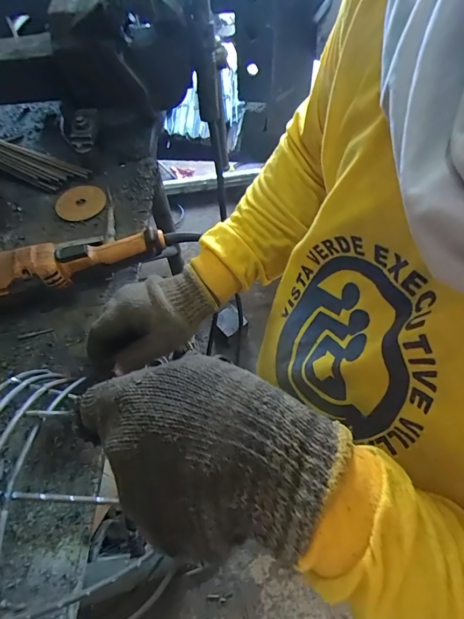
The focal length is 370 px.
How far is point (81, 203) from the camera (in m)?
0.575
